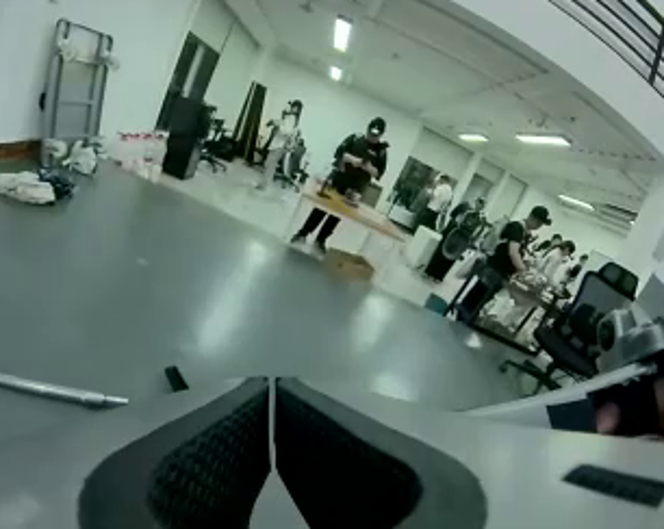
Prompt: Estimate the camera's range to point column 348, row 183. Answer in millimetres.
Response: Approximately 3382 mm.

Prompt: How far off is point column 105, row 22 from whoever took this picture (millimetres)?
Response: Approximately 1727 mm.

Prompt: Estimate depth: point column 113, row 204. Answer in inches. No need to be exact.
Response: Approximately 72 in.

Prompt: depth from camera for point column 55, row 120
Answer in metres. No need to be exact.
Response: Approximately 1.66 m.

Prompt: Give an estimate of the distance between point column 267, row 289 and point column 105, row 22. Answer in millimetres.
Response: Approximately 2418 mm.

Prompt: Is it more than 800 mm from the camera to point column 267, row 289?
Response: Yep.

